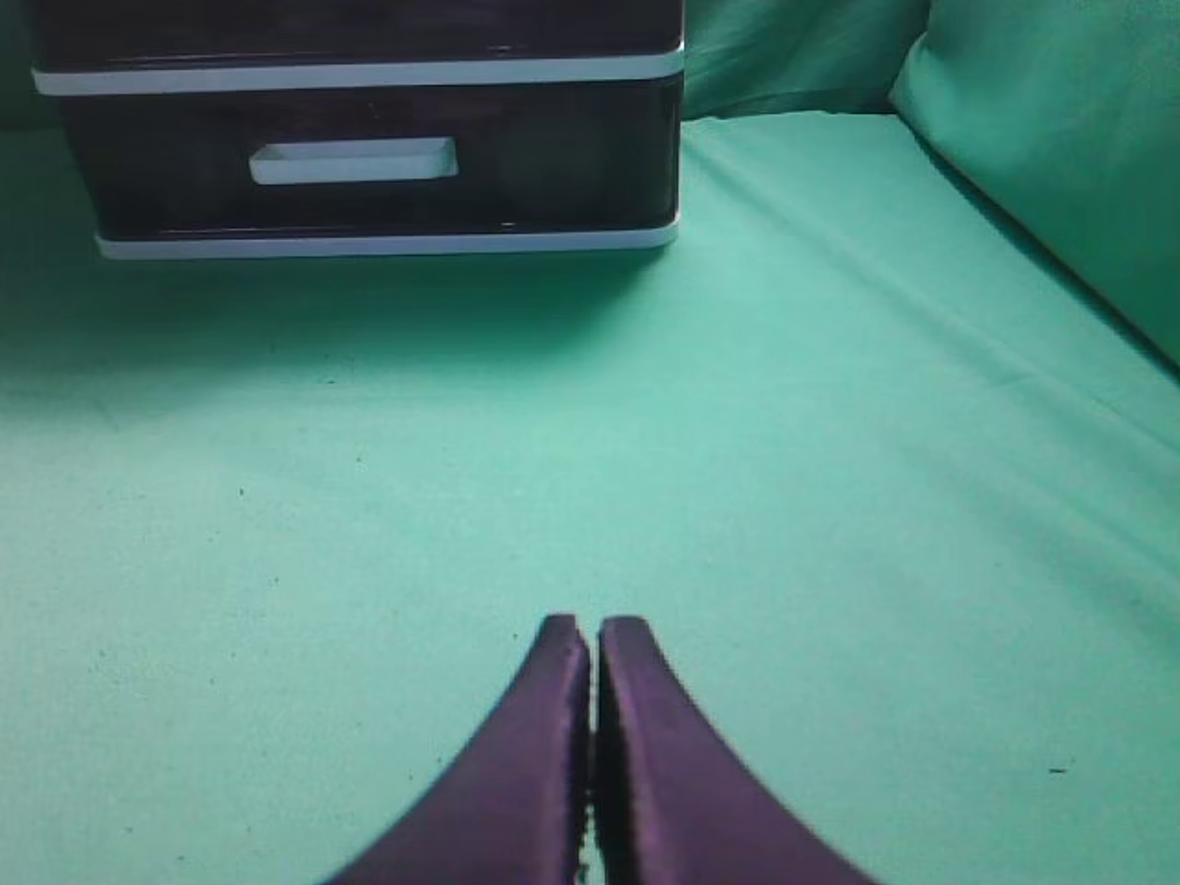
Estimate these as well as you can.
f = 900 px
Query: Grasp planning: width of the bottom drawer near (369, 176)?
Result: 8.9cm.
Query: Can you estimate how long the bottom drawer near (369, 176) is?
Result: 33.4cm.
